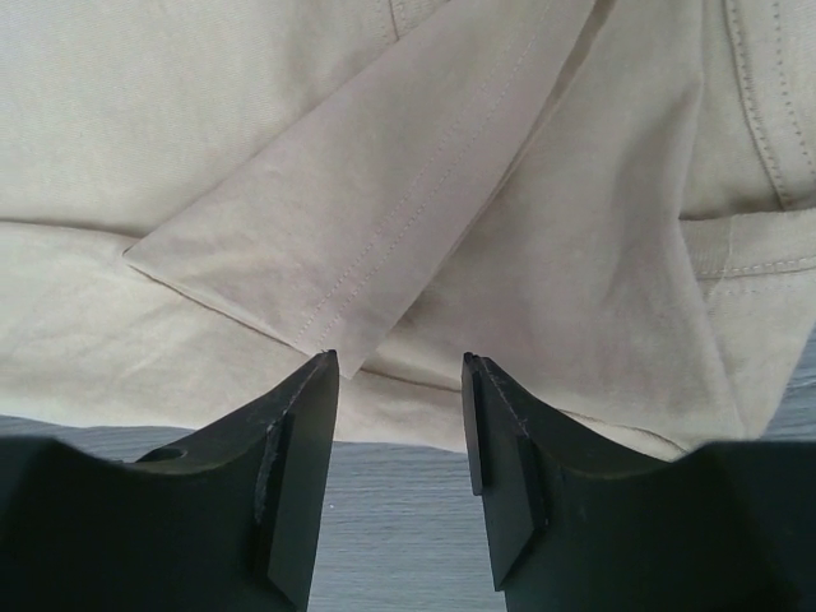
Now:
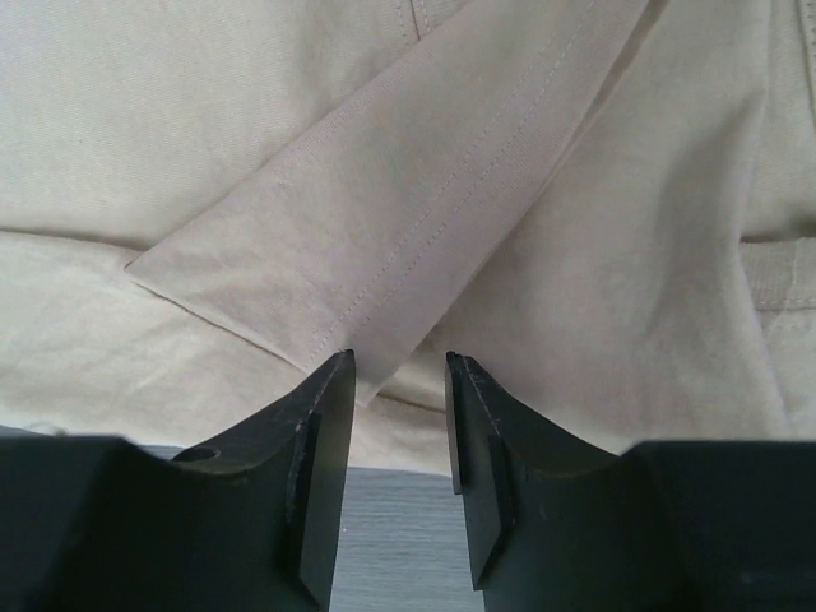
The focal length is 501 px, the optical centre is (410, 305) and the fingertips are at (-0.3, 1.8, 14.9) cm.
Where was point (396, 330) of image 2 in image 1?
[379, 307]
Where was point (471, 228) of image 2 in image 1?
[446, 209]
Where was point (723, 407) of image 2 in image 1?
[670, 362]
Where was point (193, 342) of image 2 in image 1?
[187, 324]
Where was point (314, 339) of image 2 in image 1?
[302, 316]
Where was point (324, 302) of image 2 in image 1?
[312, 281]
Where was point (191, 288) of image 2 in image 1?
[187, 271]
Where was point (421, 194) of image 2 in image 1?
[401, 180]
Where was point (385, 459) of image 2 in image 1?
[369, 431]
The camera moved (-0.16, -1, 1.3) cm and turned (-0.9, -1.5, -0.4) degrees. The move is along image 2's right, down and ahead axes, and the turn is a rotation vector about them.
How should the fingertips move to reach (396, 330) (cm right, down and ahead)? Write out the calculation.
Same point in image 1: (379, 307)
Lens distortion: small
With the camera's turn undone = (379, 307) rotated by (0.9, 1.5, 0.4) degrees = (392, 299)
Parallax in y = 299 - 330 = -31 px
Pixels from centre = 299 - 305 = -6 px
Depth = (focal length · move down - pixels from centre · move ahead) / parallax = (501 · (-1) - (-6) · 1.3) / (-31) = (-501 - (-7.8)) / (-31) = -493.2 / (-31) = 15.9 cm
Right of the camera = (x - centre x) · depth / focal length = (396 - 410) · 15.9 / 501 = -0.4 cm
Down from the camera = (y - centre y) · depth / focal length = (330 - 305) · 15.9 / 501 = 0.8 cm
Offset = (right, down, depth) - fingertips = (-0.4, 0.8, 15.9) - (-0.3, 1.8, 14.9) = (-0.1, -1.0, 1.0) cm
Would closing now pinch that exact spot? maybe
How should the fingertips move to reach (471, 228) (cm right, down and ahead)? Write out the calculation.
Same point in image 1: (446, 209)
Lens distortion: small
With the camera's turn undone = (446, 209) rotated by (0.9, 1.5, 0.4) degrees = (460, 201)
Parallax in y = 201 - 228 = -27 px
Pixels from centre = 201 - 305 = -104 px
Depth = (focal length · move down - pixels from centre · move ahead) / parallax = (501 · (-1) - (-104) · 1.3) / (-27) = (-501 - (-135.2)) / (-27) = -365.8 / (-27) = 13.5 cm
Right of the camera = (x - centre x) · depth / focal length = (471 - 410) · 13.5 / 501 = 1.6 cm
Down from the camera = (y - centre y) · depth / focal length = (228 - 305) · 13.5 / 501 = -2.1 cm
Offset = (right, down, depth) - fingertips = (1.6, -2.1, 13.5) - (-0.3, 1.8, 14.9) = (1.9, -3.9, -1.4) cm
Would closing now pinch that exact spot? no
